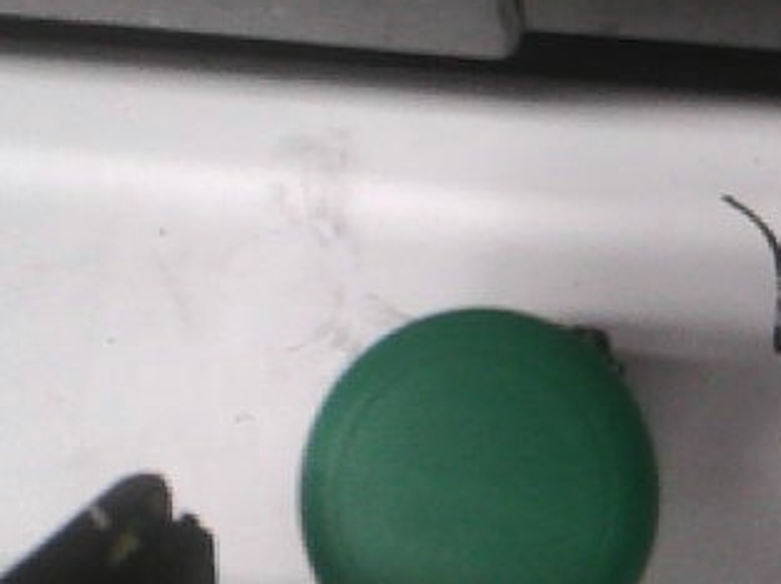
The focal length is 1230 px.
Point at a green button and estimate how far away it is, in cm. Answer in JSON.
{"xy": [480, 460], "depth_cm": 13.1}
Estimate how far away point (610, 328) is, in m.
0.208
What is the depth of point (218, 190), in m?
0.216
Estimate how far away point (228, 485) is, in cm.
20.6
